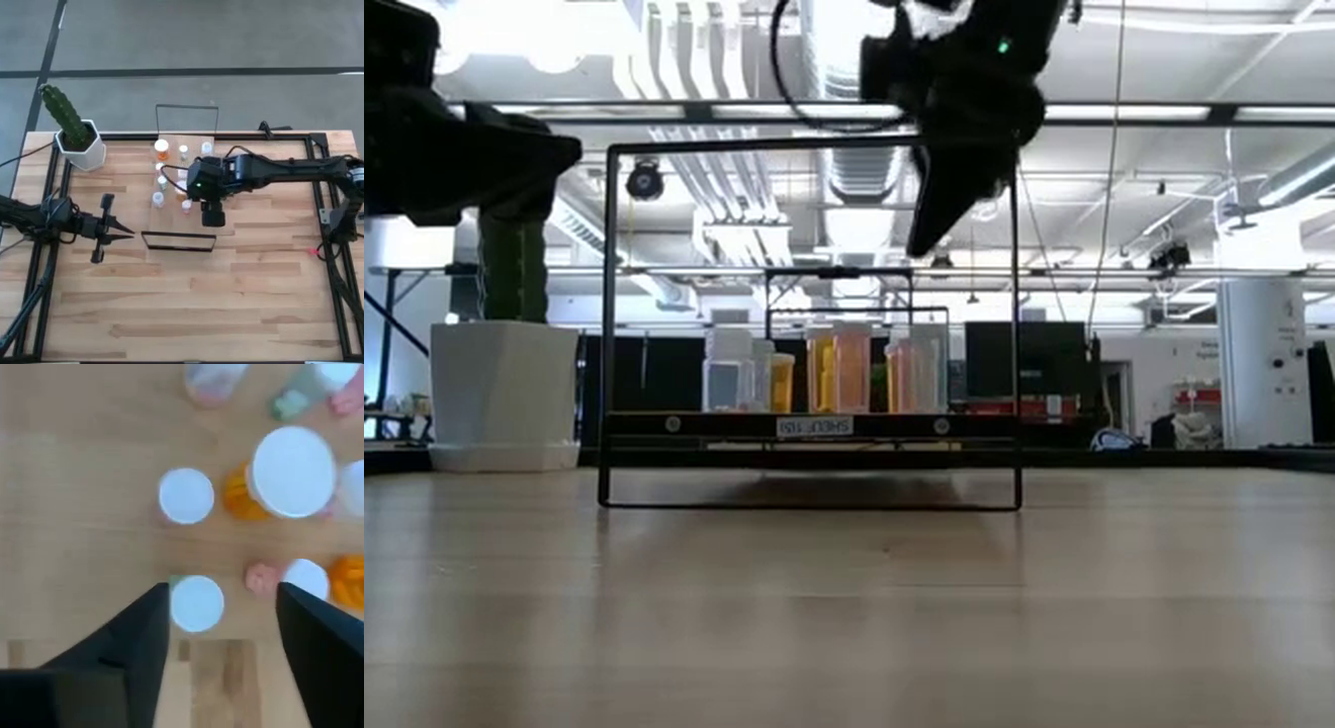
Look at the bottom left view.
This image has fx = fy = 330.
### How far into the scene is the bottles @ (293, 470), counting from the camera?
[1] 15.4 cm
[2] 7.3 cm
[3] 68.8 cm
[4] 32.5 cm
1

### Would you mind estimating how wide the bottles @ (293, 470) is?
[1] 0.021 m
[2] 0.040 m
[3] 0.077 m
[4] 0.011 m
2

